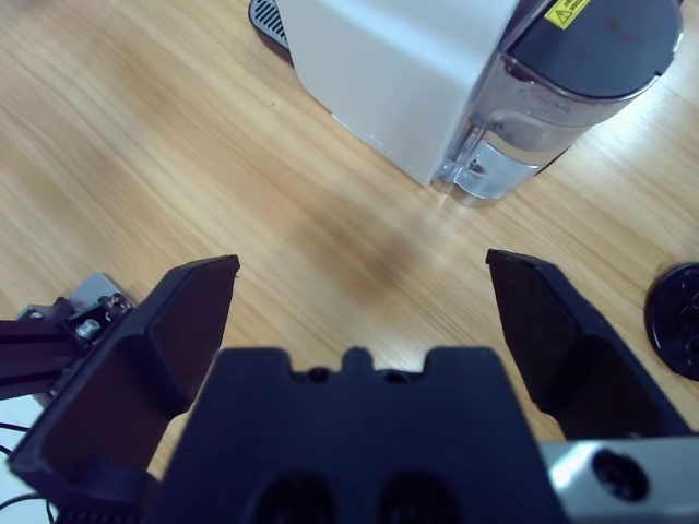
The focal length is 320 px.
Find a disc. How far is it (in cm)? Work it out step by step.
Position in the image: (677, 321)
Edges: (671, 268), (671, 369)
Size in pixels = 369 - 268 = 101 px
Real size ~ 9.5 cm
Distance from the camera = focal length * real size / size in pixels = 320 * 9.5 / 101 = 30.1 cm
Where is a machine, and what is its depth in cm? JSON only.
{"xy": [403, 67], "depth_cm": 20.7}
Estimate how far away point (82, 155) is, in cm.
33.9
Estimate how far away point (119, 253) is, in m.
0.322
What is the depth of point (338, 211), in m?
0.324
